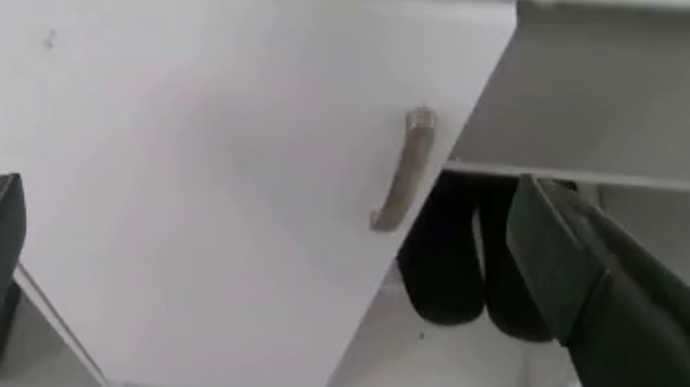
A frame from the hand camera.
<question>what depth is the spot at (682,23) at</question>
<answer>51.8 centimeters</answer>
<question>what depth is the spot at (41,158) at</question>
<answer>36.4 centimeters</answer>
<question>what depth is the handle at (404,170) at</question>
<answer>35.0 centimeters</answer>
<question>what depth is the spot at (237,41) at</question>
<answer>28.3 centimeters</answer>
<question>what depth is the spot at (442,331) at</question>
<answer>83.2 centimeters</answer>
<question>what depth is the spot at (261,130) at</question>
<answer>33.7 centimeters</answer>
